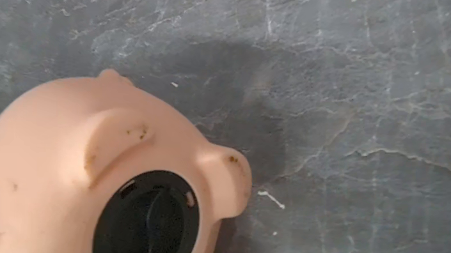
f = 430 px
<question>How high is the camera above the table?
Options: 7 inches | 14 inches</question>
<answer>7 inches</answer>
